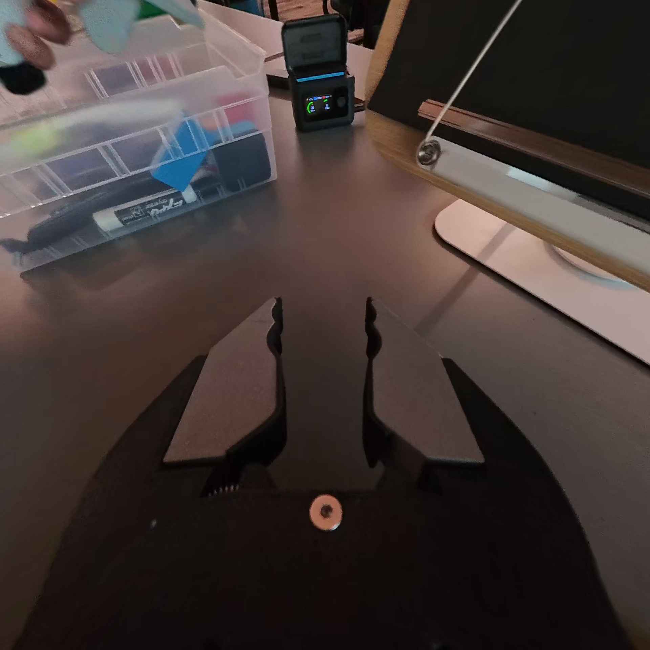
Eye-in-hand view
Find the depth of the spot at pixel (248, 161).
0.274 m.

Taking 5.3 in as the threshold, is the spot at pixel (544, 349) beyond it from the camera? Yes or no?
Yes.

